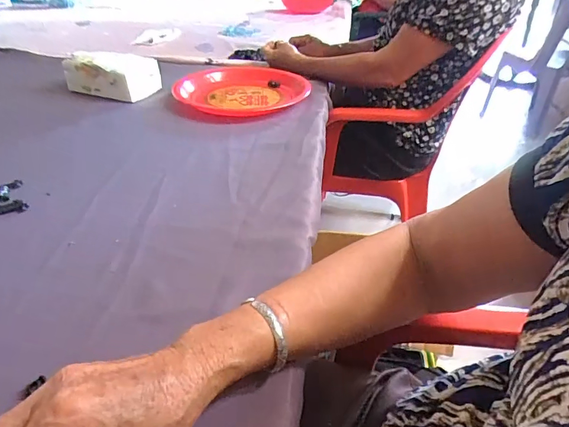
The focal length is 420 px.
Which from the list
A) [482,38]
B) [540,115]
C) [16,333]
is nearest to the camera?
[16,333]

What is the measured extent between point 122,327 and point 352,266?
20.3 cm

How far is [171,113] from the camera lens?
0.733 meters

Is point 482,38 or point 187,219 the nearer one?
point 187,219

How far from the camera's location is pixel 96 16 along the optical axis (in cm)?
177.6

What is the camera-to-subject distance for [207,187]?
1.780ft

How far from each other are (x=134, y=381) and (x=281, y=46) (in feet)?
2.782

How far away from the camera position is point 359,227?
1438mm

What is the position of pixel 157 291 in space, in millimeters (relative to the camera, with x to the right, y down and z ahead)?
(-119, 73, 389)

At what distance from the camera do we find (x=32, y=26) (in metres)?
1.154

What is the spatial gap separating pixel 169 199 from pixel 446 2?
23.52 inches

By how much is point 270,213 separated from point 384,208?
3.299ft

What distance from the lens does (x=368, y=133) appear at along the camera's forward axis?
0.888 m

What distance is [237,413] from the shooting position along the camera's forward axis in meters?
0.296

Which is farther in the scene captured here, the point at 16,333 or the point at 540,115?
the point at 540,115

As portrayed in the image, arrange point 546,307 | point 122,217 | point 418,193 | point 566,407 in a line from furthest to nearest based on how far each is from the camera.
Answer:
point 418,193 → point 122,217 → point 546,307 → point 566,407

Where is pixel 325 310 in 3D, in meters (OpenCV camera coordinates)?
(0.031, 0.073, 0.313)

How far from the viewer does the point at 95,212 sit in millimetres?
493

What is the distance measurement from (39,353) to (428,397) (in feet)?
1.038

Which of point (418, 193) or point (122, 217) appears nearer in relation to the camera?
point (122, 217)

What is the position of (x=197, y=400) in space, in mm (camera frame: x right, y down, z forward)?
(-54, 115, 257)

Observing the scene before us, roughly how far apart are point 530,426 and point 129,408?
0.214m

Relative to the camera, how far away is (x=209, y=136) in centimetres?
66.7
